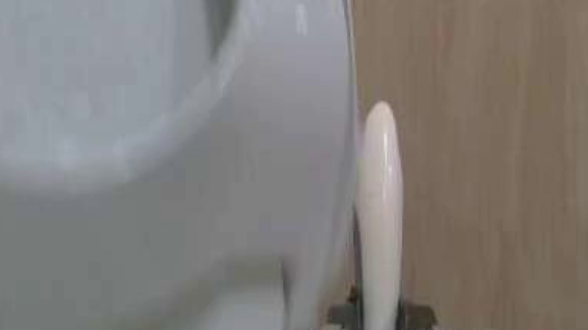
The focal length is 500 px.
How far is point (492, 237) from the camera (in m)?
0.553
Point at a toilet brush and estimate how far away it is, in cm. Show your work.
Pixel: (378, 234)
Opposite edges: (358, 239), (402, 239)
Span in pixels = 402 − 358 = 44 px
Physical span ≈ 1.9 cm
Depth = focal length × physical span / span in pixels = 500 × 1.9 / 44 = 21.6 cm
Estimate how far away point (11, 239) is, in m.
0.207
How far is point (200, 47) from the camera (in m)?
0.319
